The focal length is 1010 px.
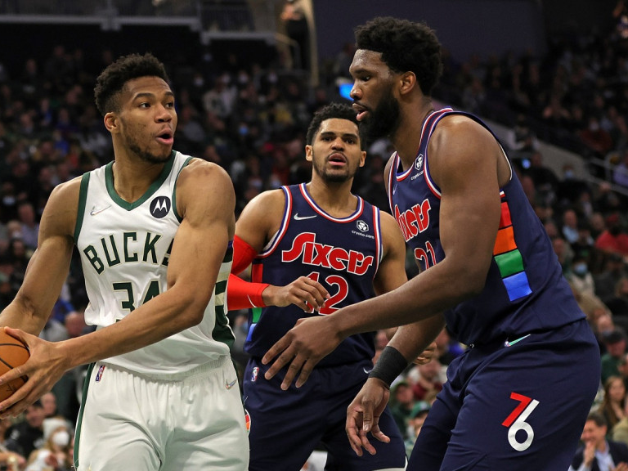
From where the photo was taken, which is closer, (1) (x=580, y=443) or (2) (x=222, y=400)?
(2) (x=222, y=400)

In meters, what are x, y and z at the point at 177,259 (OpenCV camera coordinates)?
(-0.54, 0.09, 3.96)

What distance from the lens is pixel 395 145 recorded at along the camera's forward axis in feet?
13.3

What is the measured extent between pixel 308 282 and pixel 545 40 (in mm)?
25914

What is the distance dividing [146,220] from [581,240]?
14333 millimetres

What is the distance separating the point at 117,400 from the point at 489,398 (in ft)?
4.90

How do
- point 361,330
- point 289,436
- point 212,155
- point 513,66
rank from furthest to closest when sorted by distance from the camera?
point 513,66 > point 212,155 > point 289,436 > point 361,330

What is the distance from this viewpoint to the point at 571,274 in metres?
16.2

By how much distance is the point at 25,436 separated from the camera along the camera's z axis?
9.42 meters

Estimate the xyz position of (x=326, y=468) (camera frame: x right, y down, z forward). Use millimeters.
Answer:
(67, 1240, 5388)

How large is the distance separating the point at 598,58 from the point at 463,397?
83.7ft

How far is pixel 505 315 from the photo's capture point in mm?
3772

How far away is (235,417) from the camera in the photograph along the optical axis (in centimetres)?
421

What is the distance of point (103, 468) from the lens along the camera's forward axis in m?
3.98

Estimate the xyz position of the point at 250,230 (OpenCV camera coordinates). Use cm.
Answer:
(-35, -3, 554)

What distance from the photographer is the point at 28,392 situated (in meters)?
3.55

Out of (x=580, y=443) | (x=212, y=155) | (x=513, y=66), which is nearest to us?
(x=580, y=443)

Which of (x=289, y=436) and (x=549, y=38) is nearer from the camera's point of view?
(x=289, y=436)

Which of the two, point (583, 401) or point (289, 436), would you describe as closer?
point (583, 401)

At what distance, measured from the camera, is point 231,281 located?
522 centimetres

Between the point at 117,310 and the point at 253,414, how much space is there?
53.4 inches

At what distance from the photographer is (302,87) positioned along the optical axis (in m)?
23.1

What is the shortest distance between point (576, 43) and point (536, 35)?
3.75 feet
